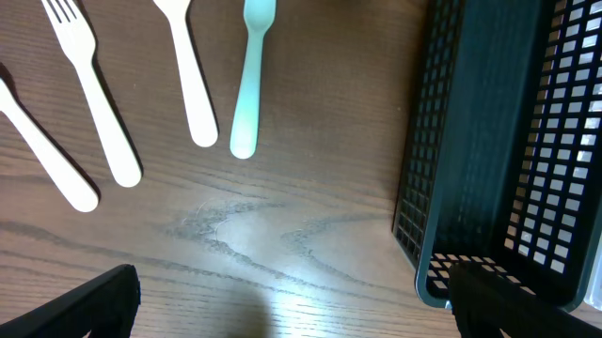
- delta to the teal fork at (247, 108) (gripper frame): Left 4.7 cm; up 0.4 cm; forward 18.6 cm.
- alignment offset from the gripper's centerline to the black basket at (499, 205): Right 18.9 cm; down 8.7 cm.
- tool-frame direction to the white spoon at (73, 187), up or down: Down.
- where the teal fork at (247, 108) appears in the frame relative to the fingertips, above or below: Above.
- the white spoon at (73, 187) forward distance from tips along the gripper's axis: 15.4 cm.
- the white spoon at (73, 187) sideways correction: Left 19.6 cm.
